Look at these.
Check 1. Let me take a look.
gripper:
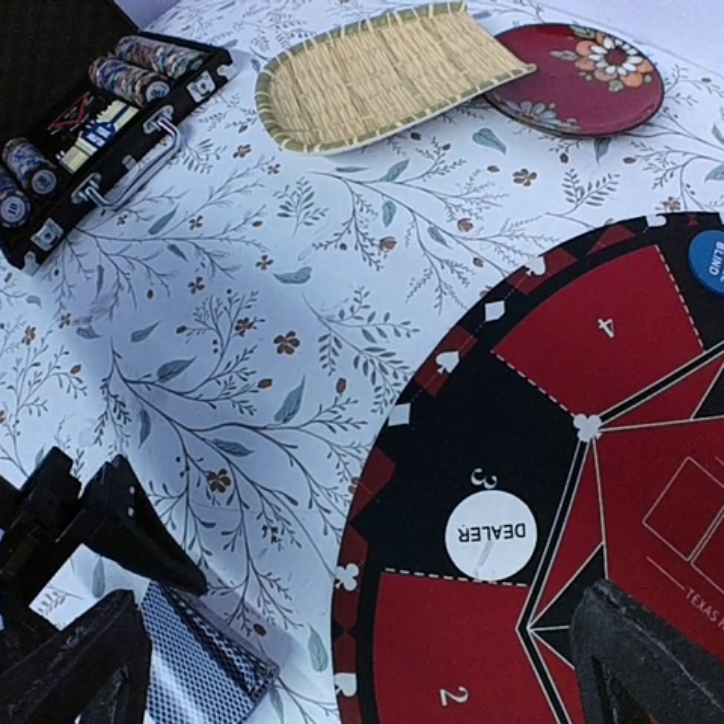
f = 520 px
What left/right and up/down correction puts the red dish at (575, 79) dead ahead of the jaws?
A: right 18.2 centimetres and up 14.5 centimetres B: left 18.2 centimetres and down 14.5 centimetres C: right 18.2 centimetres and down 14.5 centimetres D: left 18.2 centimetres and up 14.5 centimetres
A: right 18.2 centimetres and up 14.5 centimetres
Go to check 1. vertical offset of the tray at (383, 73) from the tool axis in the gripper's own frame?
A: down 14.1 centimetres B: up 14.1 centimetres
B: up 14.1 centimetres
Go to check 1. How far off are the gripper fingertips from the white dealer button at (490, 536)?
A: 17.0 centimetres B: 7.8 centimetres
A: 17.0 centimetres
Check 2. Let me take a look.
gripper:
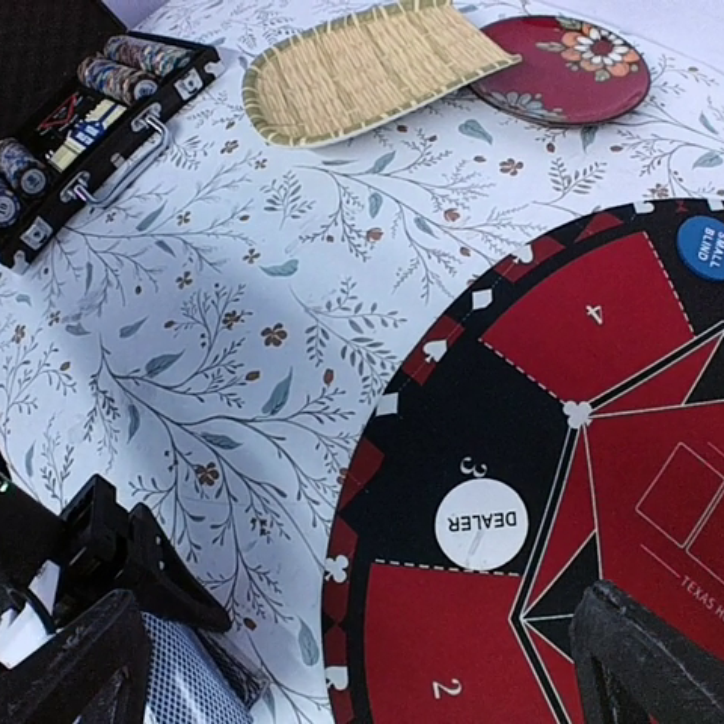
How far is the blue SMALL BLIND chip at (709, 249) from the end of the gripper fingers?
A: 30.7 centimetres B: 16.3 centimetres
A: 30.7 centimetres
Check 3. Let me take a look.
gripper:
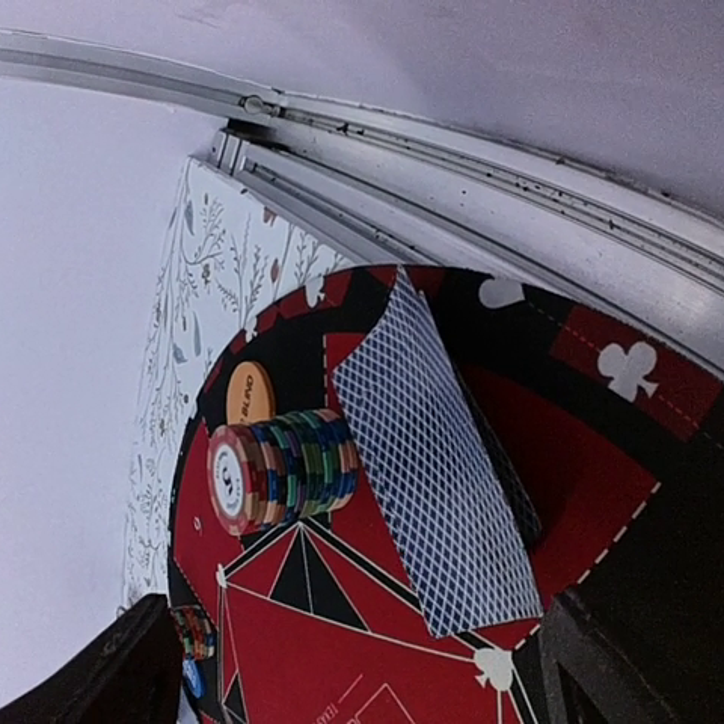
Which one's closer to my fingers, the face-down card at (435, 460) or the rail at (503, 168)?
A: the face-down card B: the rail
A: the face-down card
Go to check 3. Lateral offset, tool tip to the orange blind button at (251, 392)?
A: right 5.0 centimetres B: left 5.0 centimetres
B: left 5.0 centimetres
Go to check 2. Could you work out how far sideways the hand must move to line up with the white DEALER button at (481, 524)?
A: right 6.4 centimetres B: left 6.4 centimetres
A: right 6.4 centimetres
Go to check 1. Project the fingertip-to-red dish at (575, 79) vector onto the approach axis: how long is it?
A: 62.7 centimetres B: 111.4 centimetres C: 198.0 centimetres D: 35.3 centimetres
D: 35.3 centimetres
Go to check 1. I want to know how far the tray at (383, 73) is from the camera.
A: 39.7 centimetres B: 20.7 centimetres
A: 39.7 centimetres
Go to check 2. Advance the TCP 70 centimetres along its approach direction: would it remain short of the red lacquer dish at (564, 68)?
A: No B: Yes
A: No
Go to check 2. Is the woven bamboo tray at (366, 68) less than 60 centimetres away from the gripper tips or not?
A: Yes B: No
A: Yes
